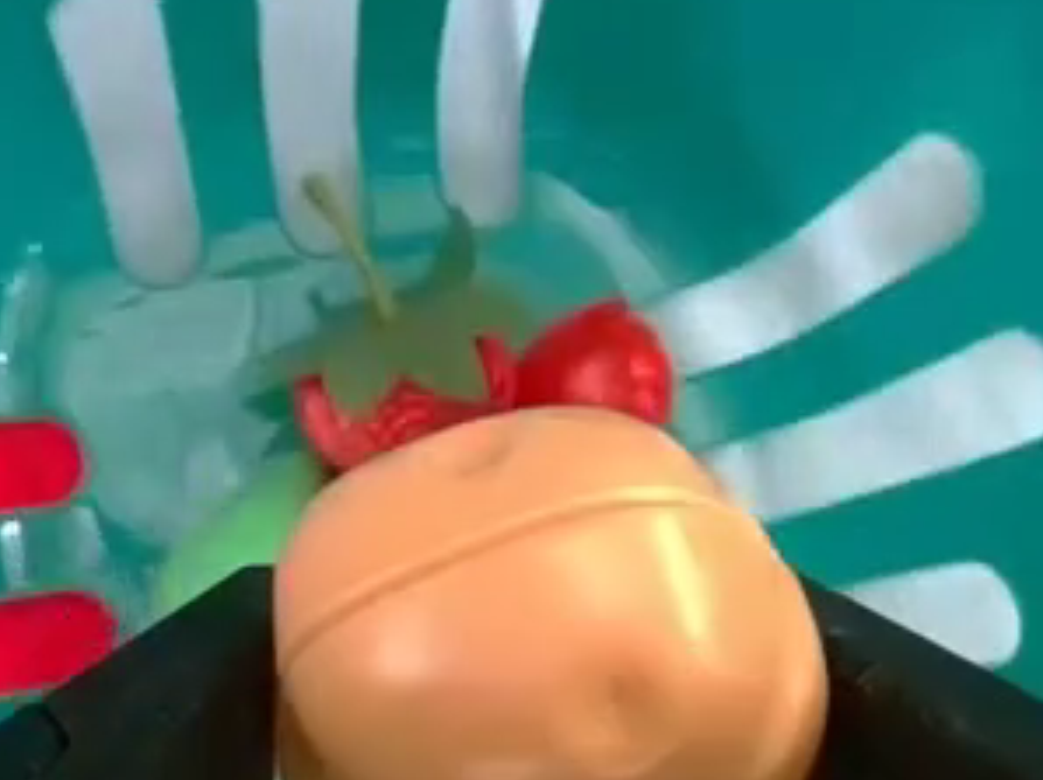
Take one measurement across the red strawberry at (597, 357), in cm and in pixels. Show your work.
True span ≈ 2.0 cm
Opposite edges: (530, 347), (669, 368)
Span in the image = sqrt((669 - 530)^2 + (368 - 347)^2) = 141 px
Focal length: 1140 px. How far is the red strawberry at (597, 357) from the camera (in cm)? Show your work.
Depth = focal length * true span / span in the image = 1140 * 2.0 / 141 = 16.2 cm
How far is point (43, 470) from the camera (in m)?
0.160
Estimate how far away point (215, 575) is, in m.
0.140
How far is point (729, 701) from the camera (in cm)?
7.2
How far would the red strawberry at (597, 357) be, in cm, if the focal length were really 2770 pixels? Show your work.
Depth = focal length * true span / span in the image = 2770 * 2.0 / 141 = 39.3 cm
